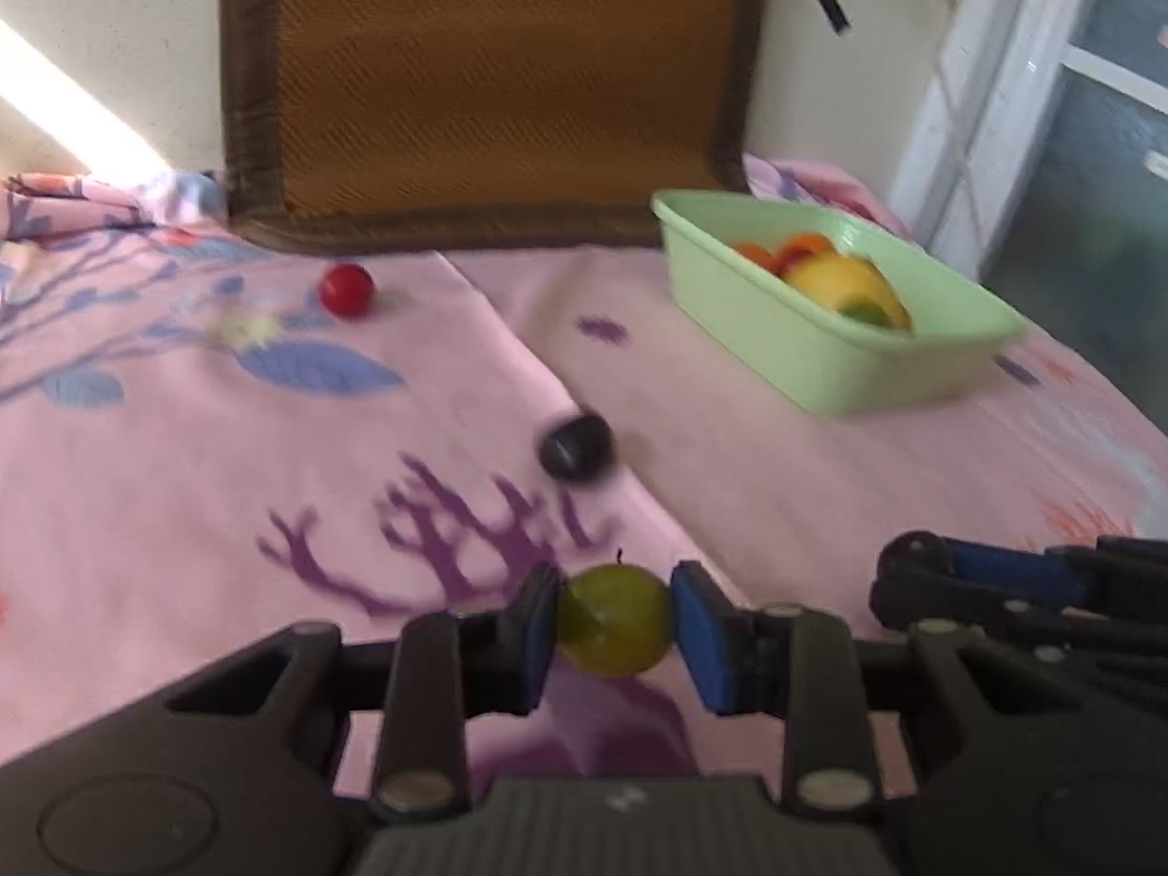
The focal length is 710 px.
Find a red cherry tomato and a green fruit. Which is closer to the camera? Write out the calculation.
Red cherry tomato: pixel (348, 291), depth ≈ 28.9 cm
Green fruit: pixel (611, 608), depth ≈ 14.3 cm
Compare the depths: 14.3 < 28.9
Closer: green fruit
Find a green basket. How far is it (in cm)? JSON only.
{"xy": [838, 368], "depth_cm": 29.3}
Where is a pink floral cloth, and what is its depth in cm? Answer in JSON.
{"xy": [121, 449], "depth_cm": 19.3}
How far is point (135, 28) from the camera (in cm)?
29.9
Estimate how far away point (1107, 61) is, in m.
0.481
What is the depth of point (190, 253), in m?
0.326
